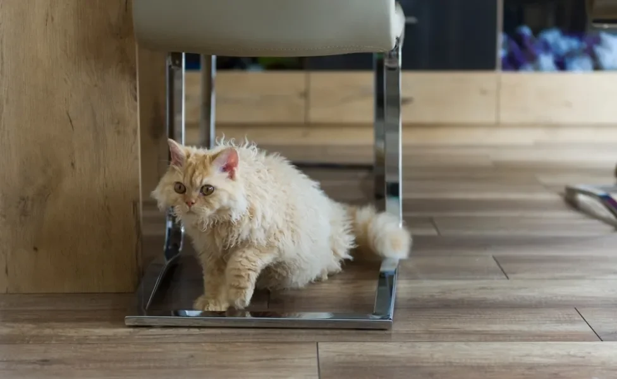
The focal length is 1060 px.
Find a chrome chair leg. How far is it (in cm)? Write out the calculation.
Position in the image: (171, 223)
Endpoints: (145, 312), (181, 52)
Apparent size = sqrt((181 - 145)^2 + (312 - 52)^2) = 262 px
Actual size: about 42.7 cm
Depth = focal length * actual size / apparent size = 1060 * 42.7 / 262 = 172.8 cm
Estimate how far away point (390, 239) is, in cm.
168.5
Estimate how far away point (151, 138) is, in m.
2.18
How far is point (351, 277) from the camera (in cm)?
168.3
